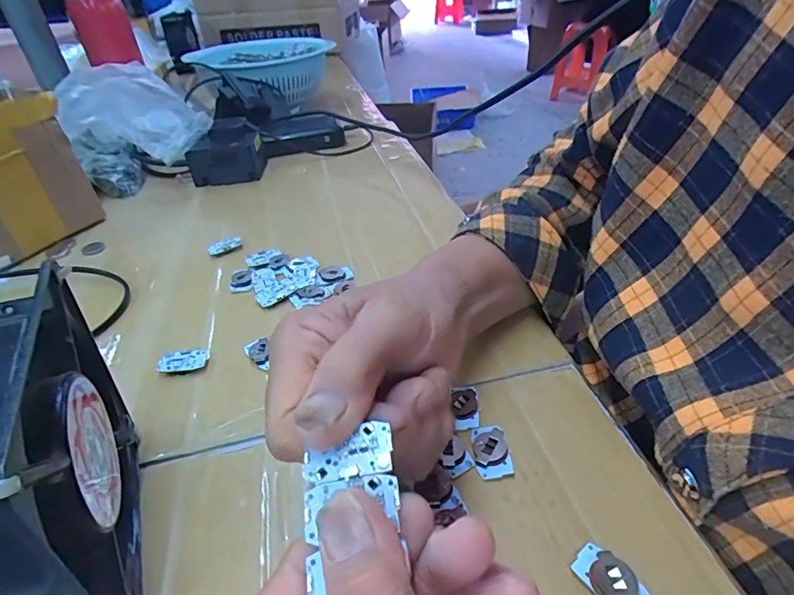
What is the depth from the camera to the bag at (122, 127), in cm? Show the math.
Opposite edges: (74, 69), (169, 165)
Real span parallel to the image plane ≈ 15.6 cm
Span in pixels = √((169 − 74)² + (165 − 69)²) = 135 px
Focal length ≈ 460 px
Depth = focal length × real span / span in pixels = 460 × 15.6 / 135 = 53.2 cm
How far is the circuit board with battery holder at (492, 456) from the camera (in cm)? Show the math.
Opposite edges: (483, 426), (498, 479)
Real span parallel to the image plane ≈ 2.8 cm
Span in pixels = √((498 − 483)² + (479 − 426)²) = 55 px
Depth = focal length × real span / span in pixels = 460 × 2.8 / 55 = 23.4 cm
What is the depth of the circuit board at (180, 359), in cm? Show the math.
Opposite edges: (157, 365), (209, 358)
Real span parallel to the image plane ≈ 3.5 cm
Span in pixels = √((209 − 157)² + (365 − 358)²) = 52 px
Depth = focal length × real span / span in pixels = 460 × 3.5 / 52 = 31.0 cm
